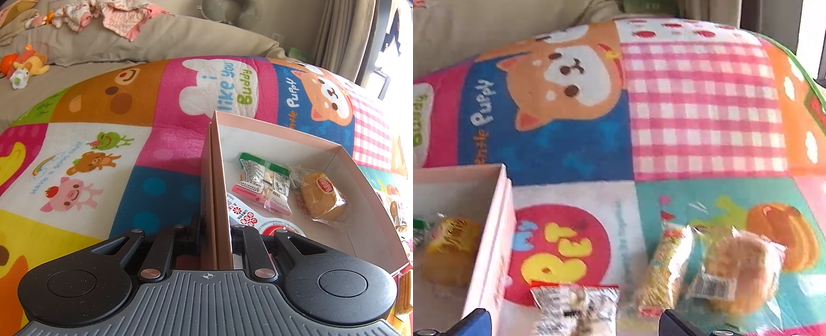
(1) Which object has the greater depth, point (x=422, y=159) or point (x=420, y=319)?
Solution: Point (x=422, y=159)
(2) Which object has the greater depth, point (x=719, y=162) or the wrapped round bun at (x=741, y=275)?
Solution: Point (x=719, y=162)
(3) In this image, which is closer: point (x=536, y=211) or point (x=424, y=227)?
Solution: Point (x=424, y=227)
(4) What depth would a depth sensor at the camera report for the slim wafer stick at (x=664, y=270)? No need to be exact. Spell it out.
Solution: Twenty-seven centimetres
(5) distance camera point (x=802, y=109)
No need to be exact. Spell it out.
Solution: Forty-four centimetres
